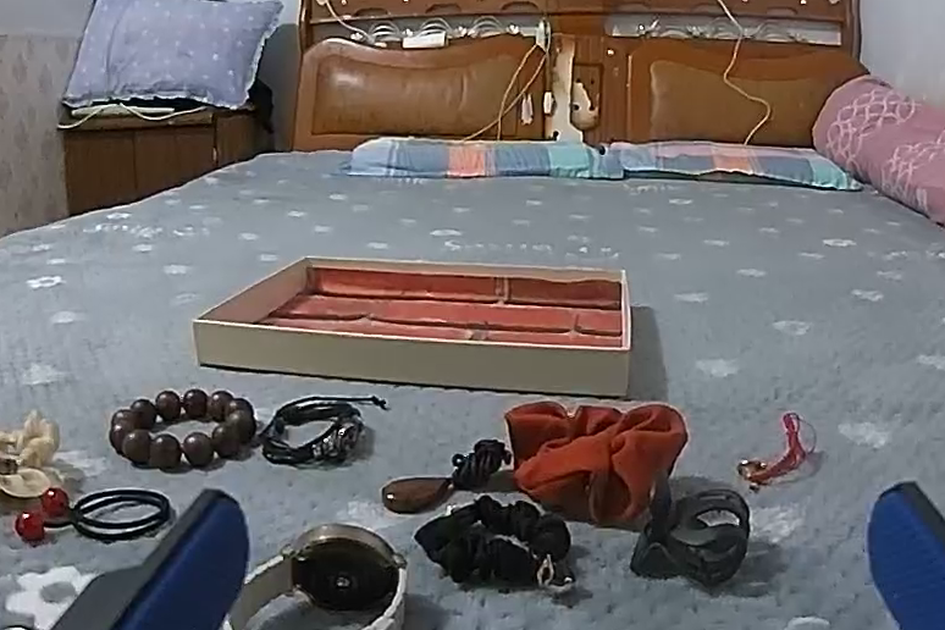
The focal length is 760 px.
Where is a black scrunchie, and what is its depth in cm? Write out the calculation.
Pixel: (487, 539)
Edge pixels: (415, 537), (570, 545)
Apparent size = √((570 − 415)² + (545 − 537)²) = 155 px
True size ≈ 6.8 cm
Depth = focal length × true size ÷ apparent size = 760 × 6.8 ÷ 155 = 33.3 cm
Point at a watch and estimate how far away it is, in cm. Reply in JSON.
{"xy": [338, 567], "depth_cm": 26.7}
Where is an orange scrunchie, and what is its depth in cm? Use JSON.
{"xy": [596, 462], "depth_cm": 35.0}
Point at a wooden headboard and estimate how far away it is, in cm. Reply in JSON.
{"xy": [629, 54], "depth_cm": 220.7}
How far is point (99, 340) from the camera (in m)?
0.56
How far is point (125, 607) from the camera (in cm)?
7.4
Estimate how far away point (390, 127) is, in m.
2.17
